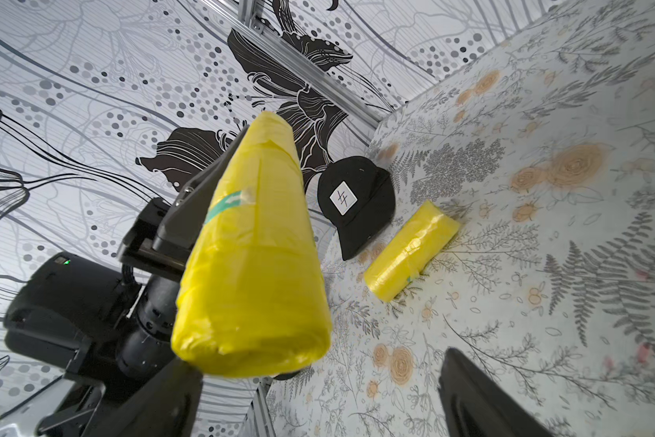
1. I'd like the real length of the yellow roll at column 428, row 232, please.
[A] 24.6 centimetres
[B] 7.2 centimetres
[C] 45.5 centimetres
[D] 13.3 centimetres
[D] 13.3 centimetres
2. What's the z-distance of the yellow roll at column 428, row 232 from the camera?
[A] 32.2 centimetres
[B] 61.2 centimetres
[A] 32.2 centimetres
